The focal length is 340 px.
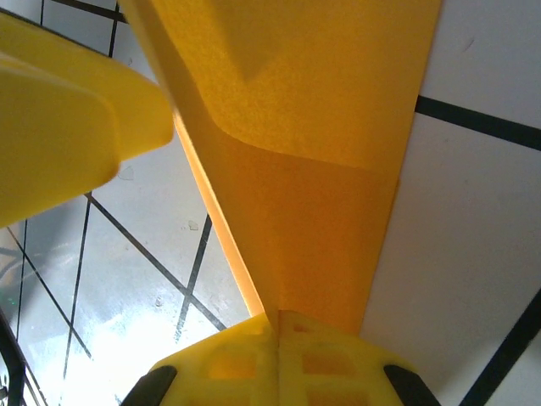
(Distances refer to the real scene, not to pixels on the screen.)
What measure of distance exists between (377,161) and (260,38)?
0.05m

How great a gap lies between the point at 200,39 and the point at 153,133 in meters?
0.04

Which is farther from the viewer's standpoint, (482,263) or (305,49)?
(305,49)

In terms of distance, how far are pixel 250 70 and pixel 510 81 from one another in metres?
0.07

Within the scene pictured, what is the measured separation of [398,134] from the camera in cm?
8.6

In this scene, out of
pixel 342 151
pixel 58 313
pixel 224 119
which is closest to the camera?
pixel 342 151

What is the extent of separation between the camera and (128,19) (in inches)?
6.13

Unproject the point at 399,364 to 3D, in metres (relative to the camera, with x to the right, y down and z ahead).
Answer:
(0.024, 0.031, 0.063)

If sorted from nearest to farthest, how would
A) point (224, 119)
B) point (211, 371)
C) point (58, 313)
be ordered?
point (211, 371), point (224, 119), point (58, 313)

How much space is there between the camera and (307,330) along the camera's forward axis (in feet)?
0.26

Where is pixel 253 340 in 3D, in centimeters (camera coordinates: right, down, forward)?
(-0.4, 3.0, 7.3)

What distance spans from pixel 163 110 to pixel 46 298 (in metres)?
0.24

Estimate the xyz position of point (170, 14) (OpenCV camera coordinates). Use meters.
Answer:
(-0.037, -0.069, 0.123)

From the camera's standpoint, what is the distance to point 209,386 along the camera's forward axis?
0.06 metres

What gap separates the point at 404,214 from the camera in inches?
3.42

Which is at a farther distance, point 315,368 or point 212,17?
point 212,17

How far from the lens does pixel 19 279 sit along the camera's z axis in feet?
0.98

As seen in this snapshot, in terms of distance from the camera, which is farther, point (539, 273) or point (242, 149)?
point (242, 149)

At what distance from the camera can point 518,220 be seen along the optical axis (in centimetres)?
7.2

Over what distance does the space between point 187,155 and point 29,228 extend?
215 mm

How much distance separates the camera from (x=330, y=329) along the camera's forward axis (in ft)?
0.25

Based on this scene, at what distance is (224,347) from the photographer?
70 millimetres
